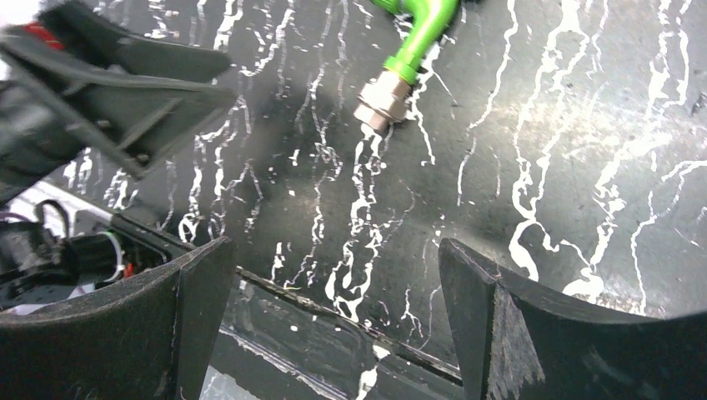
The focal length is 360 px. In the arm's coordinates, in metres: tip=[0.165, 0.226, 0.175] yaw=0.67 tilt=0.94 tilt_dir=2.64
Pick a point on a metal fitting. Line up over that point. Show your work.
Metal fitting: at (381, 108)
Where the gripper would land: (436, 219)
Gap right in the picture ≈ -0.032 m
Gap up in the picture ≈ 0.085 m
Picture right, in the arm's axes = (cos(yaw), sin(yaw)) = (cos(0.67), sin(0.67)) = (0.784, 0.621)
Picture up, in the arm's axes = (-sin(yaw), cos(yaw)) = (-0.621, 0.784)
Move = gap right × picture right + gap up × picture up = -0.032 × (0.784, 0.621) + 0.085 × (-0.621, 0.784) = (-0.078, 0.047) m
New position = tip + move = (0.165, 0.226) + (-0.078, 0.047) = (0.087, 0.273) m
Length of the move = √((-0.078)² + 0.047²) = 0.091 m
Lined up before the move (within 0.02 m)? 0.091 ≥ 0.02, so no
